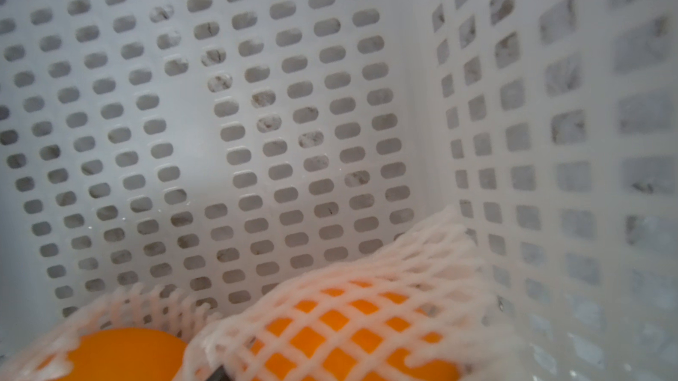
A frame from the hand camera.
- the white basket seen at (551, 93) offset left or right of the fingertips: 45 mm to the right
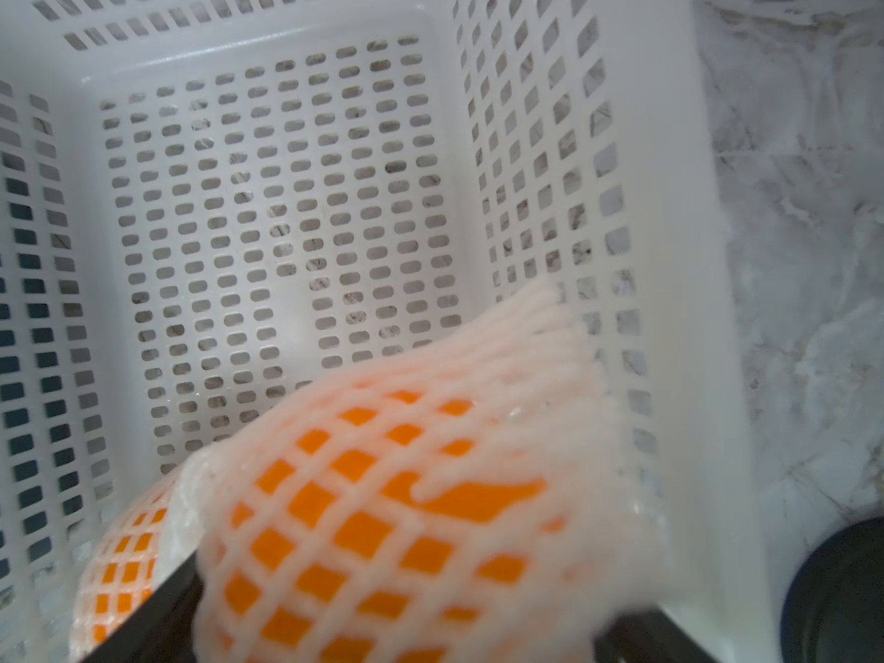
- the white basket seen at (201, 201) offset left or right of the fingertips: 103 mm to the left
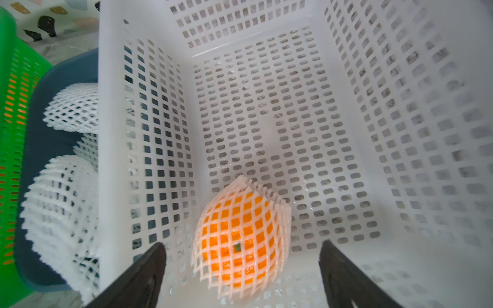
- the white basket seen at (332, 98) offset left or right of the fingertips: 107 mm to the right
